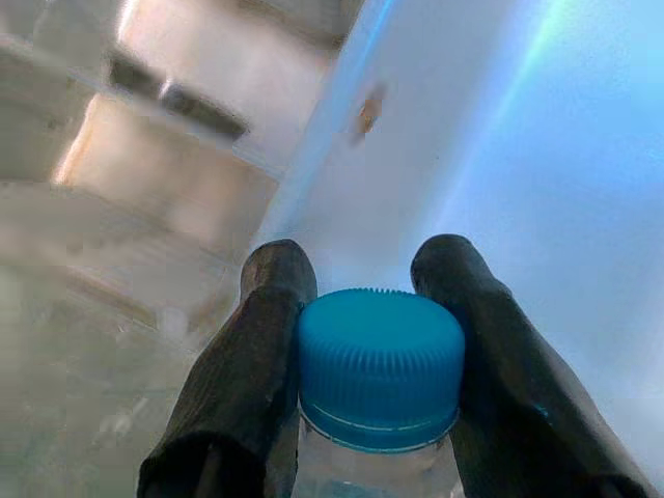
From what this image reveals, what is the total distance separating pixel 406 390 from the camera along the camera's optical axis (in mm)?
62

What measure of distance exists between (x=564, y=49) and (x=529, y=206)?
0.059 meters

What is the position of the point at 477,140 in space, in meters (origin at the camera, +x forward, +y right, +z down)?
(0.156, 0.056, -0.039)

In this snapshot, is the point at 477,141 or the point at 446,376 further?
the point at 477,141

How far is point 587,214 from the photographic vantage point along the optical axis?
0.471 feet

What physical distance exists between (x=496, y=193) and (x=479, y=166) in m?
0.012

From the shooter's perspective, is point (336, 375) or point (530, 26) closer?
point (336, 375)

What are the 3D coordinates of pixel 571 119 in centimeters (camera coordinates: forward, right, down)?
(14.7, 8.6, -4.4)

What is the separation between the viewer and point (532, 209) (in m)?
0.150

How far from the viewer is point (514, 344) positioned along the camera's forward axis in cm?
6.3

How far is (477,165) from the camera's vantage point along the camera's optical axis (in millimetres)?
156

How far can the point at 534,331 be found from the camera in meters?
0.068

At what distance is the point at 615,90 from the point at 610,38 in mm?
19

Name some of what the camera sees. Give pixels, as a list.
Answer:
- blue-capped water bottle [381, 367]

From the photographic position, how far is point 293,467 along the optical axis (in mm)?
69

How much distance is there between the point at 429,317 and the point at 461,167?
0.100m

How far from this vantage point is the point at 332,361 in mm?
64

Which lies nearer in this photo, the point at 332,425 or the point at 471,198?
the point at 332,425
